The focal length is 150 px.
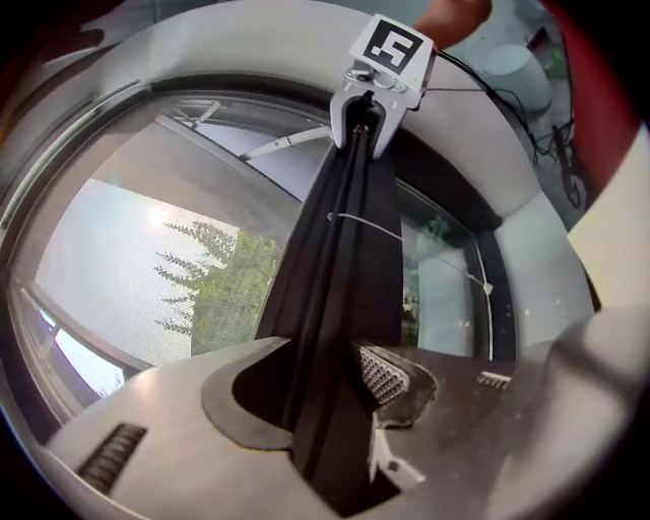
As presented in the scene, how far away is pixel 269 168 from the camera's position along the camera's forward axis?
0.473 meters

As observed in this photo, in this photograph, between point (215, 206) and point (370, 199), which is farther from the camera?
point (215, 206)

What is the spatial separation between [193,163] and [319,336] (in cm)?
62.9

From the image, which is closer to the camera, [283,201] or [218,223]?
[218,223]

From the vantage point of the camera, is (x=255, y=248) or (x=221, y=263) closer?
(x=221, y=263)

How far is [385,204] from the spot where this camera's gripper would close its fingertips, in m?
0.138

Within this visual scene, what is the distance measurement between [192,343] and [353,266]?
433 millimetres

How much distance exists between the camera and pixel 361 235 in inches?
5.18

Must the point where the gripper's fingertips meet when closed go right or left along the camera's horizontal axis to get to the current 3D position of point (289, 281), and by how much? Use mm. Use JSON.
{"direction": "left", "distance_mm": 31}

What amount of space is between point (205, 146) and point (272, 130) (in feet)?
0.819

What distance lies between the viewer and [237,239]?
41.2cm

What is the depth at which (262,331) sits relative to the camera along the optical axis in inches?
3.59

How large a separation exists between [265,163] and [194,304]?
0.485m

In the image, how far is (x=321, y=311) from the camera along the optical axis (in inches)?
4.02

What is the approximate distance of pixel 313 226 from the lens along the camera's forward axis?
0.123 m

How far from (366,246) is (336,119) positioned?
0.211 meters

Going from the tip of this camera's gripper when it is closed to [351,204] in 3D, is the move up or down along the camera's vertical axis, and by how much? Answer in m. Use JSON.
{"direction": "up", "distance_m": 0.107}

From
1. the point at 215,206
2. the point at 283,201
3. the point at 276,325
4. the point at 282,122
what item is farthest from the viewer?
the point at 283,201

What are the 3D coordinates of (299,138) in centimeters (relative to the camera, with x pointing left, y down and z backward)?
(6.6, -34.9, -36.2)

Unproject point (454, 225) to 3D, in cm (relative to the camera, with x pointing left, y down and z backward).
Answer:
(-53.1, -14.4, -49.7)

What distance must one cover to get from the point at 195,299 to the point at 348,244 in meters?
0.409

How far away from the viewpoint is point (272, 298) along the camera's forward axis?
100 millimetres

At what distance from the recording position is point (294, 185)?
1.752ft

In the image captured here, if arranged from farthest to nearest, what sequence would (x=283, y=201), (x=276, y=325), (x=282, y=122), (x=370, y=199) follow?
(x=283, y=201)
(x=282, y=122)
(x=370, y=199)
(x=276, y=325)

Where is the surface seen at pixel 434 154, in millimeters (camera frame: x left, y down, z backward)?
(-320, -307, -329)

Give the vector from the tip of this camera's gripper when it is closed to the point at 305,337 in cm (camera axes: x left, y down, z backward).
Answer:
(1.9, -0.3, 1.6)

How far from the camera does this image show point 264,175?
478mm
